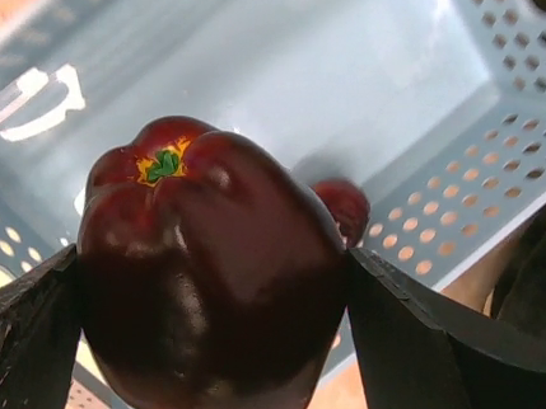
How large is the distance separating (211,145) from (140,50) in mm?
159

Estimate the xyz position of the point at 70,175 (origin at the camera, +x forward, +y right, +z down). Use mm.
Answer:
(257, -108, -15)

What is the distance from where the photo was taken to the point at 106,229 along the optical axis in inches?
4.37

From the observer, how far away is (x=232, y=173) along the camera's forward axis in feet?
0.371

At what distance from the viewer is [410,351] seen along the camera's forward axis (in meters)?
0.097

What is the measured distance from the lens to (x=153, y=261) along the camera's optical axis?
107 mm

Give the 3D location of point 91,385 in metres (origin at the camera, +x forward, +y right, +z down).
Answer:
(0.218, -0.081, 0.080)

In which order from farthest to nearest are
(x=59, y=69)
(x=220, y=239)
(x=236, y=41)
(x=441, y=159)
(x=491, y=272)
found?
(x=491, y=272)
(x=441, y=159)
(x=236, y=41)
(x=59, y=69)
(x=220, y=239)

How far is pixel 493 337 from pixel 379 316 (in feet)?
0.114

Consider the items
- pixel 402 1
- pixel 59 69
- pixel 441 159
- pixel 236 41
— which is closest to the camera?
pixel 59 69

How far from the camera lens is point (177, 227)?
0.105 metres

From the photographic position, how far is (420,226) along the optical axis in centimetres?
28.4

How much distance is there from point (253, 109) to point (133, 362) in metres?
0.187

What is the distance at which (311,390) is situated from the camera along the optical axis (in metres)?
0.134

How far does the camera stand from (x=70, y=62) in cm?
24.0

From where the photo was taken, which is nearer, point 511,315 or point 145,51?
point 145,51

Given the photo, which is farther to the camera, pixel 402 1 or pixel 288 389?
pixel 402 1

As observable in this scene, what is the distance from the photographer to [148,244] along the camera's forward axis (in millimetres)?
107

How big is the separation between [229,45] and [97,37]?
0.069m

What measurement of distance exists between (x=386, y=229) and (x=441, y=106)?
8.6cm

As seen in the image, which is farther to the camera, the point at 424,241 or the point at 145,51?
the point at 424,241

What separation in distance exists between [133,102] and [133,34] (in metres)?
0.034

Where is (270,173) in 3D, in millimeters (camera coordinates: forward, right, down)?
(119, -1, -8)
